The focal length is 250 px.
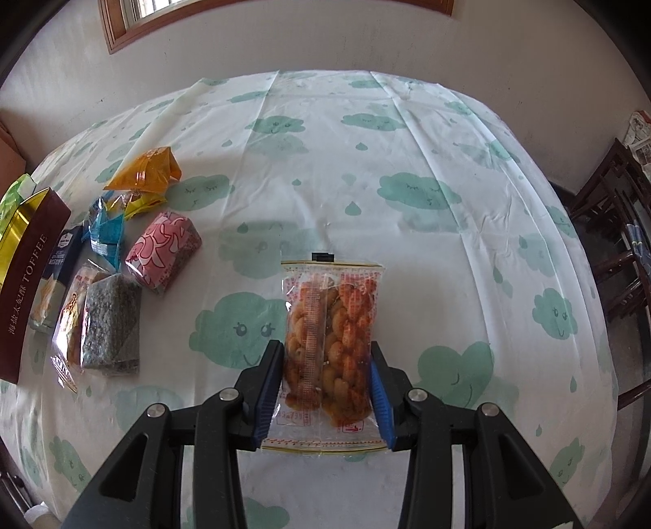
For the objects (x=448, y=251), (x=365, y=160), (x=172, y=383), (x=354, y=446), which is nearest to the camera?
(x=354, y=446)

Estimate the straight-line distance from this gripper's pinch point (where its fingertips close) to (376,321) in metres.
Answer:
0.034

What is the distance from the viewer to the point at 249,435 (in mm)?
61

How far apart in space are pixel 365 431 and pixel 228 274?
11.6cm

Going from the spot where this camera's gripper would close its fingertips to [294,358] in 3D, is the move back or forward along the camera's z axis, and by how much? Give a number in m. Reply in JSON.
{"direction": "back", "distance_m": 0.024}

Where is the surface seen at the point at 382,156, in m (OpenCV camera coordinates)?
(0.057, -0.114, 0.203)

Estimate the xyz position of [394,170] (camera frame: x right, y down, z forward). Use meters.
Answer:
(0.063, -0.095, 0.193)

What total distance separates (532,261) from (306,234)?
0.190 metres

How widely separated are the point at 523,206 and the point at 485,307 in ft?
0.479

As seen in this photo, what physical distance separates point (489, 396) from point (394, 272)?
0.099 m

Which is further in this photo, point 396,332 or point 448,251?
point 448,251

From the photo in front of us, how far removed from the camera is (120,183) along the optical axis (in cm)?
15.2

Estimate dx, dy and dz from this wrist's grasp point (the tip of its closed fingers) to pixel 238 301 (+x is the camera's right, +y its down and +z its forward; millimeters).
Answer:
(-48, -25, 10)

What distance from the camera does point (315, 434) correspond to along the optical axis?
0.097 metres

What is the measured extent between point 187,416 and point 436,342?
127mm

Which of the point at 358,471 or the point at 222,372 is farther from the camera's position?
the point at 222,372

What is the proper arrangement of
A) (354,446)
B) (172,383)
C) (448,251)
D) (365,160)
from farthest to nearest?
(365,160) > (448,251) > (172,383) > (354,446)

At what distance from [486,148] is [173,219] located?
34.1cm

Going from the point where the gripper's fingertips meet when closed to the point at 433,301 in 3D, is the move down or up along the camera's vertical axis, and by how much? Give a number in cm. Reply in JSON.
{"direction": "up", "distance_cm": 2.4}

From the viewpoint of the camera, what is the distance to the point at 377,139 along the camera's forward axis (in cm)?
21.7

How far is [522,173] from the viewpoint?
0.213 meters

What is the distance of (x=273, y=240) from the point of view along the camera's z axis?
159 mm

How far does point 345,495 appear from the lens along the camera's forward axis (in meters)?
0.091

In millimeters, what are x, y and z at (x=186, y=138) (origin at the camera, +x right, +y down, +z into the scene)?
(-159, -169, 230)

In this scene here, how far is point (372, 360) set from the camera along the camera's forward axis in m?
0.101

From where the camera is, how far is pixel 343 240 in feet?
0.521

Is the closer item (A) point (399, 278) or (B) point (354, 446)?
(B) point (354, 446)
